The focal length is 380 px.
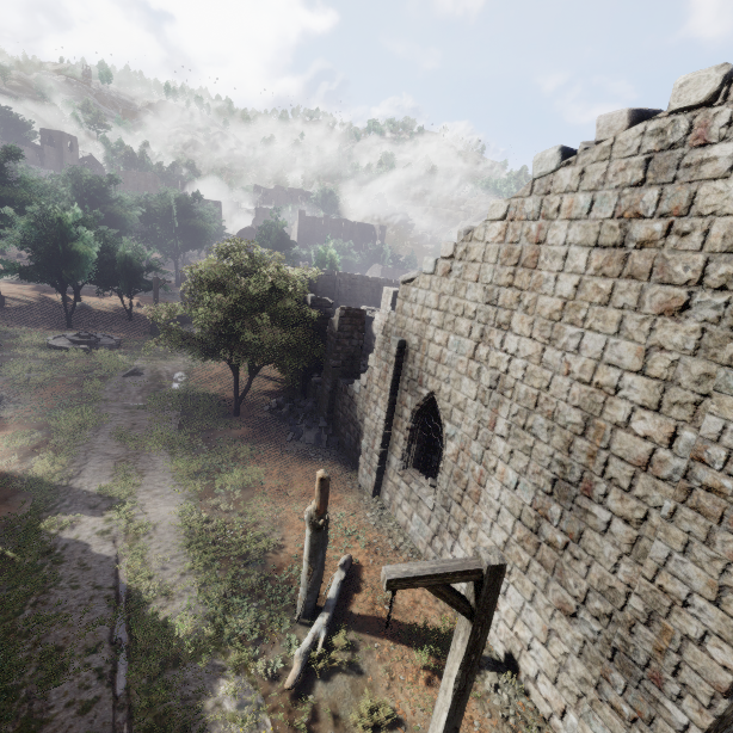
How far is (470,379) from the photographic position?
9.72 meters

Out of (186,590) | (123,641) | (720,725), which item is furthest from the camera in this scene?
(186,590)

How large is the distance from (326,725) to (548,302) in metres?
8.92

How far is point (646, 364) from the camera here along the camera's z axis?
5.94 metres

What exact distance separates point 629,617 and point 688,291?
16.4ft

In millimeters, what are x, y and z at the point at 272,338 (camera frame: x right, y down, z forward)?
(-3848, -1172, 15814)

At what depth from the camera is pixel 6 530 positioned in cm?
1049

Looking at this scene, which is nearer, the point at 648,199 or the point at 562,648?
the point at 648,199

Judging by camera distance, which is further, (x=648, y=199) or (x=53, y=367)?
(x=53, y=367)

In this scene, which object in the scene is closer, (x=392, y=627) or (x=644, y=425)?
(x=644, y=425)

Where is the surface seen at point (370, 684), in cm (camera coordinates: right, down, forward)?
(9, 625, 759)

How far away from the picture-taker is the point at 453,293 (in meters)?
10.3

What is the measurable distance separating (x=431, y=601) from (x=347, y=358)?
10.5 m

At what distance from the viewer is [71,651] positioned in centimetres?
760

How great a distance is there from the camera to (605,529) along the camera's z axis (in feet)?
21.4

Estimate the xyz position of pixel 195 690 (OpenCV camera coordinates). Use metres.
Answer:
(-3.16, 6.00, 7.20)

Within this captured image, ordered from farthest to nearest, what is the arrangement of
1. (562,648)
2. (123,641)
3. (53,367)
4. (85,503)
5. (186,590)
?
(53,367) → (85,503) → (186,590) → (123,641) → (562,648)

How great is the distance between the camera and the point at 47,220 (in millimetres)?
28373

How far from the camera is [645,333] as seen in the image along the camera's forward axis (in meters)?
5.95

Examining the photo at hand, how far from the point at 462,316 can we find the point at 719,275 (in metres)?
5.37

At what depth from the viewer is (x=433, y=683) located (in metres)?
7.87

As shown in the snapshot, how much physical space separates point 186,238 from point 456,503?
5668cm

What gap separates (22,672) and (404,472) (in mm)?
9630
